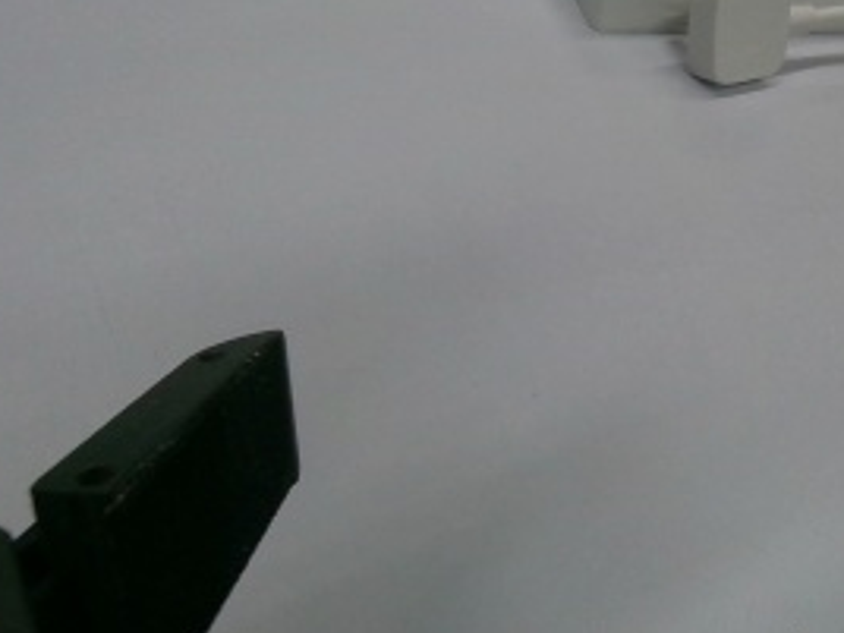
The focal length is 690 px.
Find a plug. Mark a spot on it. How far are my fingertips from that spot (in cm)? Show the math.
Where the fingertips would meet: pixel (578, 363), depth ≈ 11.4 cm
Plug: pixel (738, 7), depth ≈ 24.7 cm
Forward = object depth − fingertip depth = 24.7 − 11.4 = 13.3 cm
Right of the fingertips ≈ 7.0 cm
Down from the fingertips ≈ -12.0 cm
Straight-line distance = √(forward² + right² + down²) = √(13.3² + 7.0² + (-12.0)²) = 19.2 cm
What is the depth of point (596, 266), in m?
0.20
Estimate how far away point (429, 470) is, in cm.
15.5
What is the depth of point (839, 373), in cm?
18.8
